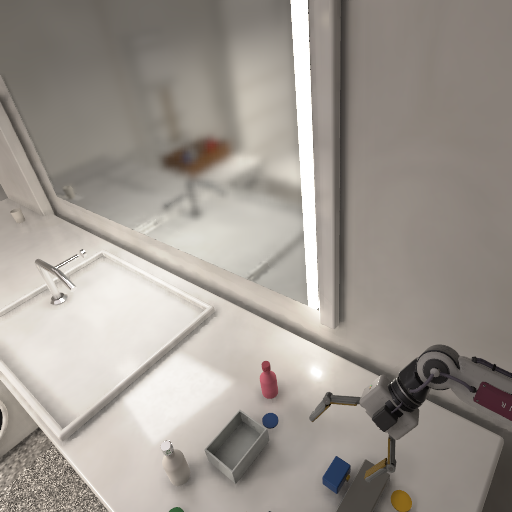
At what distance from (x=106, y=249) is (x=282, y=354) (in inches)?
54.52

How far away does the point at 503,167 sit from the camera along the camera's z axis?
0.854m

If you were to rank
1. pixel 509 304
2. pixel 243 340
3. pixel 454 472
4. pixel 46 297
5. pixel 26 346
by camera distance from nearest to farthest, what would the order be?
1. pixel 509 304
2. pixel 454 472
3. pixel 243 340
4. pixel 26 346
5. pixel 46 297

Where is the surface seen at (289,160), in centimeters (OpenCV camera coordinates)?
(10.3, -29.5, 119.8)

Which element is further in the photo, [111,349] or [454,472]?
[111,349]

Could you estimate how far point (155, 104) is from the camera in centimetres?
147.5

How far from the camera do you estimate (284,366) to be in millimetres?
1513

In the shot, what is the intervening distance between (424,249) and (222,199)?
30.18 inches

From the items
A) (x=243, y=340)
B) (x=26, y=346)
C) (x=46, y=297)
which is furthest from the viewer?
(x=46, y=297)

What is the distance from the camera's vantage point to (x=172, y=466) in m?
1.138

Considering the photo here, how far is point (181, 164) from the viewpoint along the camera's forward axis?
1568 mm

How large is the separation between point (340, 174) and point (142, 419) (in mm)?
1089

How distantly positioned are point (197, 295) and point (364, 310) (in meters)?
0.874

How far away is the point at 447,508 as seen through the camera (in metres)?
1.063

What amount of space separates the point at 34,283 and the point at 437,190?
2.109 m

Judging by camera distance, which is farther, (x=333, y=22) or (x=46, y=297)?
(x=46, y=297)

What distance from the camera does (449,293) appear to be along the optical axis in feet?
3.637

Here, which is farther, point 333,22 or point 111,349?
point 111,349

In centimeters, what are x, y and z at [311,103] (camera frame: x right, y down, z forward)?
(15.0, -41.1, 104.6)

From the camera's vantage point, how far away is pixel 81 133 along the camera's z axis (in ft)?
6.495

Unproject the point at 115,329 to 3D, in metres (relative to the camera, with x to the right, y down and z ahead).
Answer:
(-0.651, 0.340, 1.798)

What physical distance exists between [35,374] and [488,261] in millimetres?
1721

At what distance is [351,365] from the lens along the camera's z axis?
1.480m
